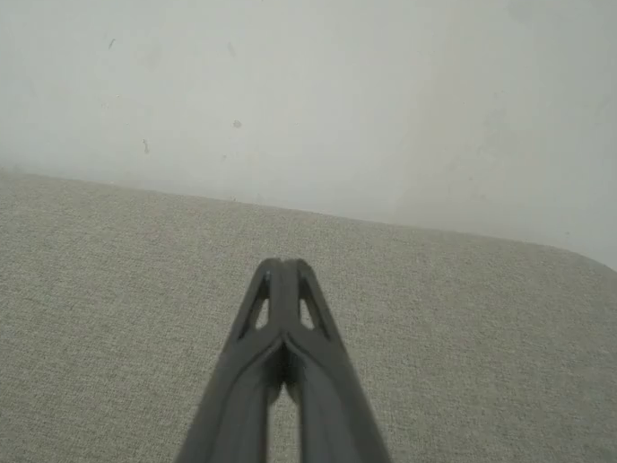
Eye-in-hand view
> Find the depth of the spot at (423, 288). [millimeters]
I'd estimate 371 mm.
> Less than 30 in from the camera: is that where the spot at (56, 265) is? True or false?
True
